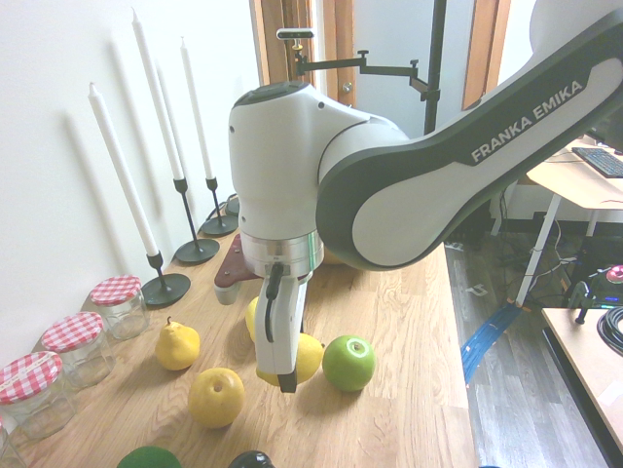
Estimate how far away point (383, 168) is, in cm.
26.1
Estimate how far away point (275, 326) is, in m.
0.355
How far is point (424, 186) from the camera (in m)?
0.261
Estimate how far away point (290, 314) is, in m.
0.360
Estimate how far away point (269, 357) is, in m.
0.368
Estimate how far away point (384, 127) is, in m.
0.339
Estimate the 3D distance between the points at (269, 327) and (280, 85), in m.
0.217
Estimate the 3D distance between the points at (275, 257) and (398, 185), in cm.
16.1
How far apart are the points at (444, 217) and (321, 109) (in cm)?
14.2
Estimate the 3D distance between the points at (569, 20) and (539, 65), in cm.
4.3
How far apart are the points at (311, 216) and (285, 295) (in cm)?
8.0
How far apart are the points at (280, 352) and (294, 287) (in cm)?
6.4
